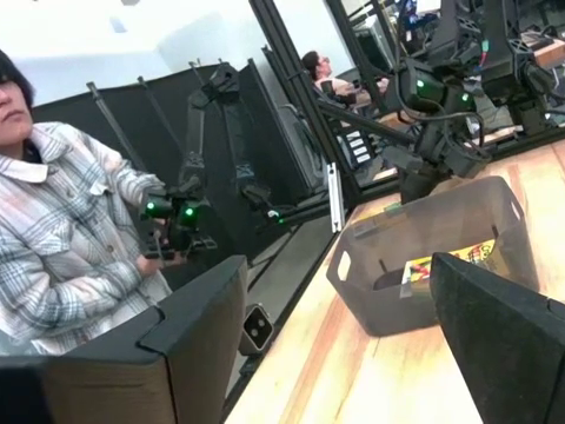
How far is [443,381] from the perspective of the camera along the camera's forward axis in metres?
0.29

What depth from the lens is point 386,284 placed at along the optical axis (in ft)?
1.49

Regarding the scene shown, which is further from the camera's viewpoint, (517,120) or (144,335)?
(517,120)

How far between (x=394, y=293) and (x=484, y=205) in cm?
15.8

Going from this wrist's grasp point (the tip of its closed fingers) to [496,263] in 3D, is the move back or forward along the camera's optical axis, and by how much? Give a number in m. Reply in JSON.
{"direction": "forward", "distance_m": 0.210}

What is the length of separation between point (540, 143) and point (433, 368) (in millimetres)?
493

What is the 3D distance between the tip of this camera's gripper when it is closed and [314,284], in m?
0.46

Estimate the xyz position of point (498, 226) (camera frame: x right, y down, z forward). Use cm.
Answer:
(24.0, 1.6, 40.8)

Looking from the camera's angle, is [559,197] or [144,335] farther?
[559,197]

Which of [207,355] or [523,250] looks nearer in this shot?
[207,355]

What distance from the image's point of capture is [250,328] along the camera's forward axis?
18.27 inches

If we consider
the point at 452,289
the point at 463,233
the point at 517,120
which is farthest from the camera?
the point at 517,120

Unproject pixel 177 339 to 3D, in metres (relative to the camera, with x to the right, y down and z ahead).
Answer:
(-0.017, 0.020, 0.062)

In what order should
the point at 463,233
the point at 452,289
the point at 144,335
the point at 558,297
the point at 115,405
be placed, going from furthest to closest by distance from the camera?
the point at 463,233, the point at 558,297, the point at 452,289, the point at 144,335, the point at 115,405

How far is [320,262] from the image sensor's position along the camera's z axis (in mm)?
625

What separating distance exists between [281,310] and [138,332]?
0.48m

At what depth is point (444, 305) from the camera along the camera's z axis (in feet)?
0.31

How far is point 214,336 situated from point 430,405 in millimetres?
268

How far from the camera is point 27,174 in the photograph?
0.72 m

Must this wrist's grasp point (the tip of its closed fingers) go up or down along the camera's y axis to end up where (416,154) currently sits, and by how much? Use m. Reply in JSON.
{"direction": "up", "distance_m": 0.100}

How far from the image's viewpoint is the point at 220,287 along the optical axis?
83mm

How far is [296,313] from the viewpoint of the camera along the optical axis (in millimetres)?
508

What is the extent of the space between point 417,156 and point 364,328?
0.27 meters

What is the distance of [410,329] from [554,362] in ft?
1.07

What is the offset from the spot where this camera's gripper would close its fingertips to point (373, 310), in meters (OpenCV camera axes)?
(0.071, 0.076, 0.258)

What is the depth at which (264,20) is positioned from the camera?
0.68 metres

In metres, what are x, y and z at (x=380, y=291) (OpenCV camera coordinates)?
(0.093, 0.075, 0.358)
